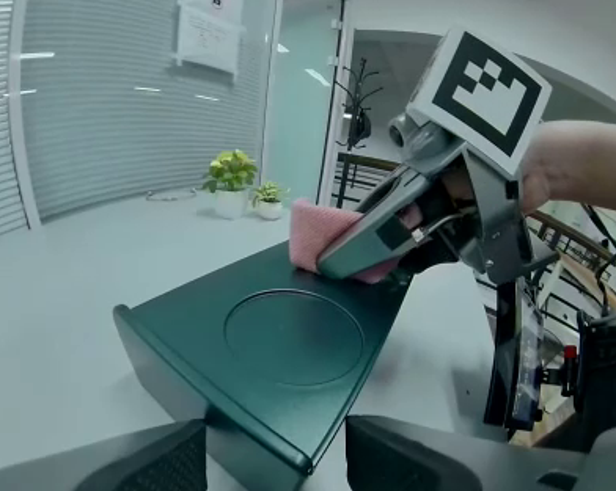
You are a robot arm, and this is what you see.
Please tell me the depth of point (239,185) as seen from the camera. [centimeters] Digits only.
51.5
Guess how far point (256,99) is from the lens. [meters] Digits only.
1.114
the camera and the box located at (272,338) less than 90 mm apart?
No
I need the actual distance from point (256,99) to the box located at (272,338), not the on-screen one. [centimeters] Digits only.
127.9
